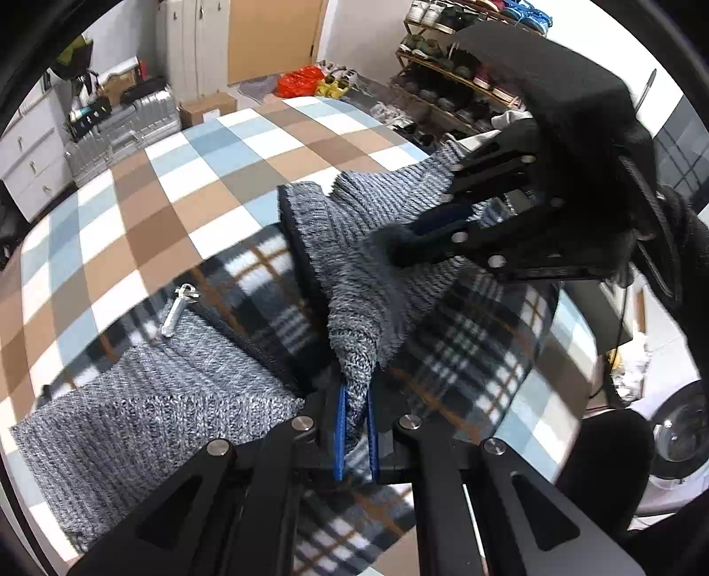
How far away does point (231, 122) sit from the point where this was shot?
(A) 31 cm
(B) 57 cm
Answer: (A)
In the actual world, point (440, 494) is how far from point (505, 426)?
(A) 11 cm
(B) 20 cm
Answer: (B)
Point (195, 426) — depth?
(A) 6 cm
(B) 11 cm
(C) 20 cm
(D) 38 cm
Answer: (B)
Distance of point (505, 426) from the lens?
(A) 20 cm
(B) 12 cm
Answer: (A)
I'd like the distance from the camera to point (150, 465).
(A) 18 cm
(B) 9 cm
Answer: (B)
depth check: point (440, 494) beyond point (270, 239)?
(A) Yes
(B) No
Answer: (B)
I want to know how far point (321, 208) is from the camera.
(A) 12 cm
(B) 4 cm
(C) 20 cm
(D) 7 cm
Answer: (C)
